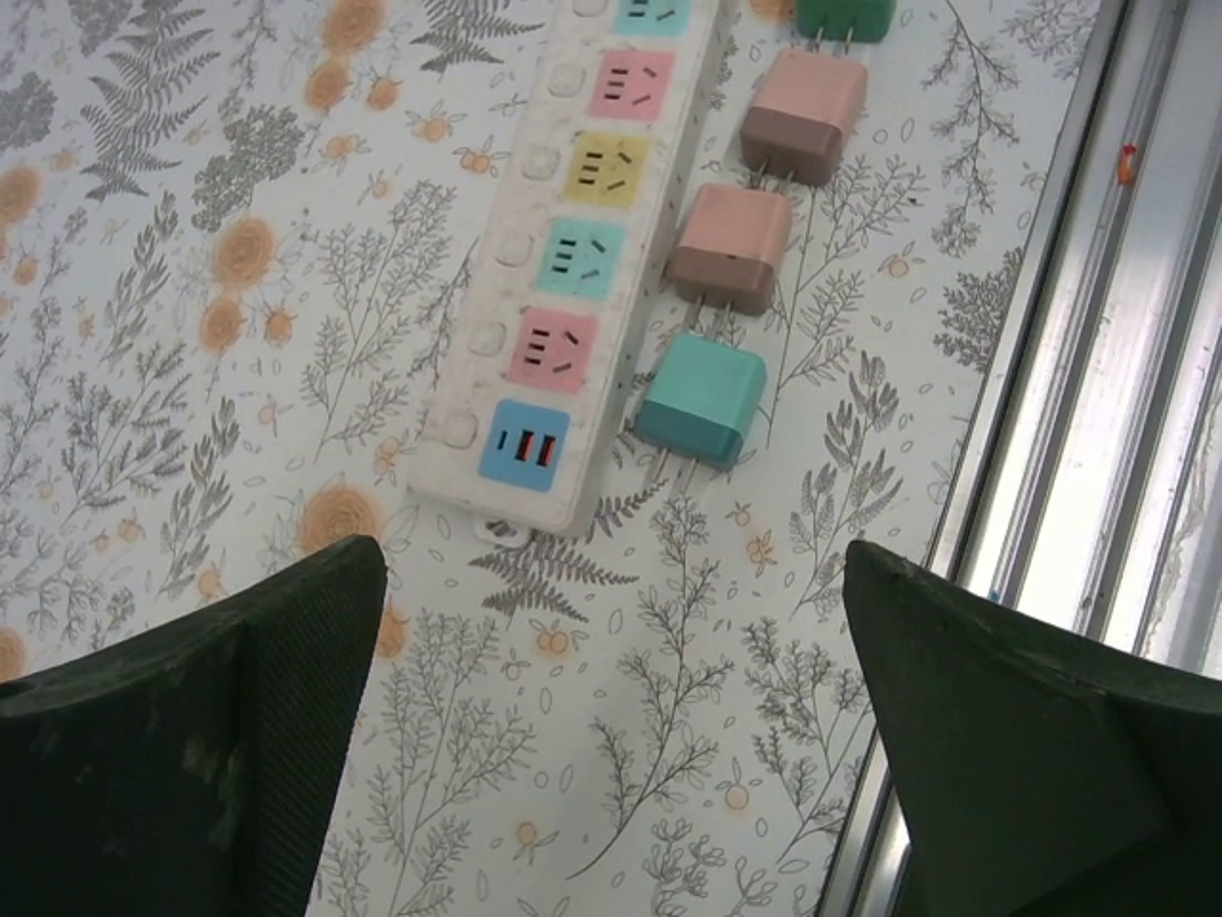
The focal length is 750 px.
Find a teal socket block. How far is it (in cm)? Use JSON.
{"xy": [701, 400], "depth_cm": 29.8}
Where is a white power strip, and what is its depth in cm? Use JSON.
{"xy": [524, 419], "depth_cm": 31.4}
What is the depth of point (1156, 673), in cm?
8.1
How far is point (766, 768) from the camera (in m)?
0.290
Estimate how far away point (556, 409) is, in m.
0.310
